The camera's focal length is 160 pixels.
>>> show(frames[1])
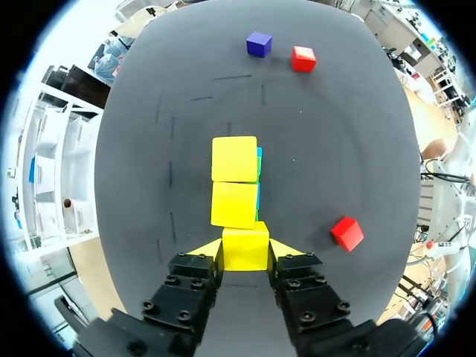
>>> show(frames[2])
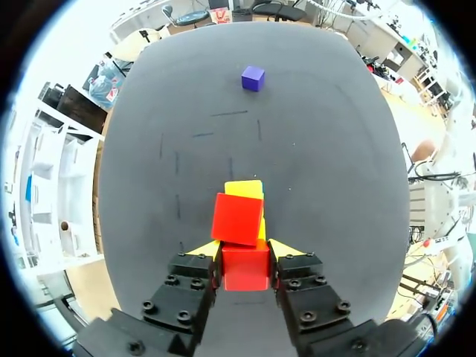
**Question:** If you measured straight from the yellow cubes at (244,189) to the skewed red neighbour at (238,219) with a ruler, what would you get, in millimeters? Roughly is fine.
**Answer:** Estimated: 39 mm.

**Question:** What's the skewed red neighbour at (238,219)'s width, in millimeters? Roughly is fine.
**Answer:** Roughly 29 mm.

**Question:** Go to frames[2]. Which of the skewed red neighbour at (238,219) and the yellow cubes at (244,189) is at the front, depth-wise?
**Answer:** The skewed red neighbour is closer.

